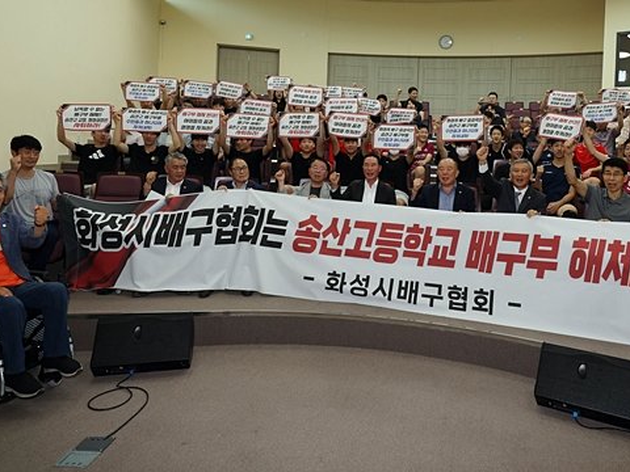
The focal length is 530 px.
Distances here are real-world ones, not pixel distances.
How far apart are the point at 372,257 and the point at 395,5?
10402 millimetres

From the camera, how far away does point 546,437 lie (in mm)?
2255

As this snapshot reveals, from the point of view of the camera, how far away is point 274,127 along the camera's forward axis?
585 centimetres

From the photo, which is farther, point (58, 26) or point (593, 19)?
point (593, 19)

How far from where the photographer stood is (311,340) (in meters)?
3.43

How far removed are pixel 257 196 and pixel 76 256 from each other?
1330mm

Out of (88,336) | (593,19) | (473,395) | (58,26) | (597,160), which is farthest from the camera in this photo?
(593,19)

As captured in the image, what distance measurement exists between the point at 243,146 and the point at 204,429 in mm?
3482

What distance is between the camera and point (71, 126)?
5.23 metres

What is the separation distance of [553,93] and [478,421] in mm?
5748

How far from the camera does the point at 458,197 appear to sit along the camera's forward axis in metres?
3.99

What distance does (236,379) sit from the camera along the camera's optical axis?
2.91 metres

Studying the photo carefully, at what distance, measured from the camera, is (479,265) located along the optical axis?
10.5 ft

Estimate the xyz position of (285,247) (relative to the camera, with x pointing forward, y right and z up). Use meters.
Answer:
(3.67, -0.20, -0.08)

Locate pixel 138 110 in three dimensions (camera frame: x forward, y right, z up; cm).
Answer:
(530, -172, 123)

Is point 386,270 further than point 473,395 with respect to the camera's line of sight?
Yes

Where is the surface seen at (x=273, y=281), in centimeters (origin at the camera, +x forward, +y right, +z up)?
(369, -28, -31)

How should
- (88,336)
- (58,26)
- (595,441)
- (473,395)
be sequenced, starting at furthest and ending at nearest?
(58,26), (88,336), (473,395), (595,441)

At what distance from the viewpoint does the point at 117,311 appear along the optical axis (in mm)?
3344

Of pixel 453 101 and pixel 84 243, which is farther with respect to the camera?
pixel 453 101

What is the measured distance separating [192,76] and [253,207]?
937cm

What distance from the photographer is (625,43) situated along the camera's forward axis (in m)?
9.44

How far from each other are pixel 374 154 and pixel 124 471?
367 centimetres
